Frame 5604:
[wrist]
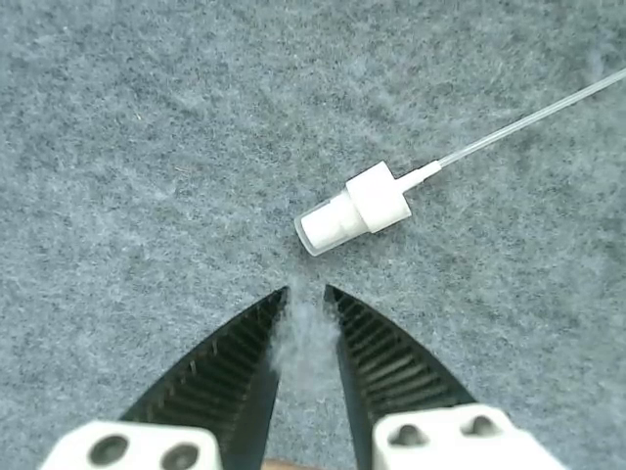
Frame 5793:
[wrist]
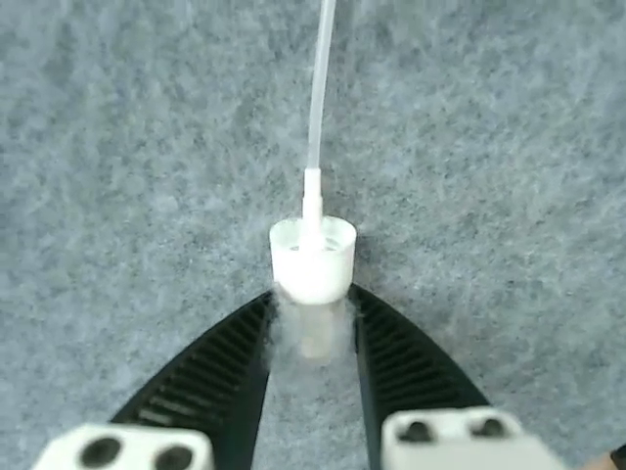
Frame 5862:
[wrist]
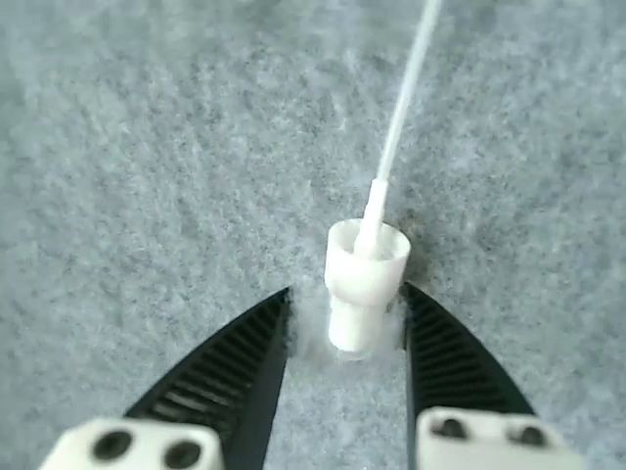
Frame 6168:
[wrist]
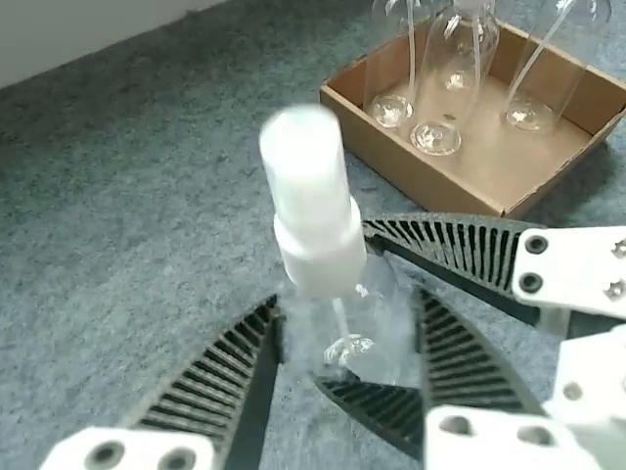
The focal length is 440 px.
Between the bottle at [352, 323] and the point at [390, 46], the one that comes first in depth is the bottle at [352, 323].
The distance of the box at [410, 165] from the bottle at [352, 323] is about 17.8 centimeters.
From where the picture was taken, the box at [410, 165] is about 28.1 centimeters away.
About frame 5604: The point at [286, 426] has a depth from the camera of 19.9 centimeters.
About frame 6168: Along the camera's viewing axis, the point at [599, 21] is 26.4 centimeters out.
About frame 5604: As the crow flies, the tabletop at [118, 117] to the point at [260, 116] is 5.6 centimeters.
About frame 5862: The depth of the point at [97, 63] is 13.2 centimeters.
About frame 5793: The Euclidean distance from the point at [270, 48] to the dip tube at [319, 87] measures 1.4 centimeters.
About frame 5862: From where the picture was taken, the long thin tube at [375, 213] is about 12.6 centimeters away.
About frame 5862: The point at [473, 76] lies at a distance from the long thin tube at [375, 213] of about 4.4 centimeters.
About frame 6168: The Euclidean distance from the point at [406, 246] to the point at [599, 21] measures 22.6 centimeters.
